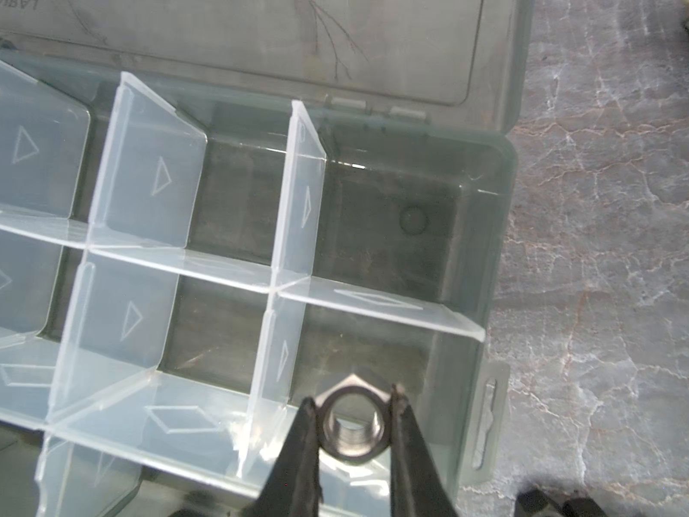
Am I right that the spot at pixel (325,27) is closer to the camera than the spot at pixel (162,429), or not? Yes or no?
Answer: no
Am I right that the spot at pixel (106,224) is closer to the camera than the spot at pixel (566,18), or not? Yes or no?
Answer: yes
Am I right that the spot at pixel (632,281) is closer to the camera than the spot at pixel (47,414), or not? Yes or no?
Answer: no
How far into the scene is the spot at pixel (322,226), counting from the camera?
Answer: 154 millimetres
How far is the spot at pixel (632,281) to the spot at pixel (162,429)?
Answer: 223 millimetres
